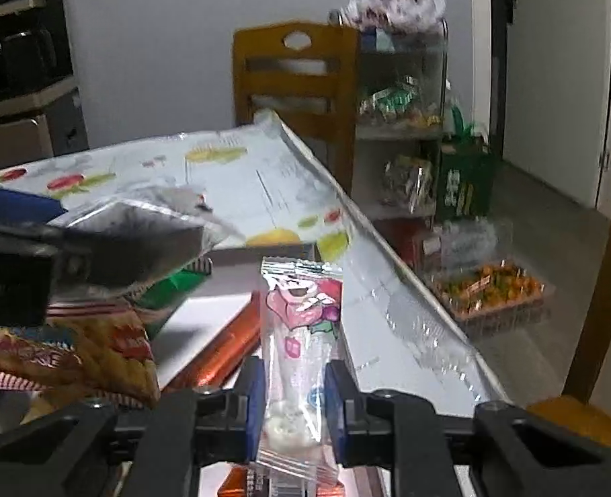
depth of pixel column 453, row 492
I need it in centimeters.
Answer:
Around 6.1 centimeters.
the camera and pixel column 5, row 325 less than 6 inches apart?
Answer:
Yes.
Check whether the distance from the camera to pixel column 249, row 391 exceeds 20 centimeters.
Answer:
No.
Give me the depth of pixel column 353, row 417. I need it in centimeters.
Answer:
Around 9.9 centimeters.
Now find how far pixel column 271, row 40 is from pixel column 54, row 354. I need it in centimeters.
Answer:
Around 133.4 centimeters.
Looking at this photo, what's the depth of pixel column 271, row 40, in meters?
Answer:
Around 1.376 meters.
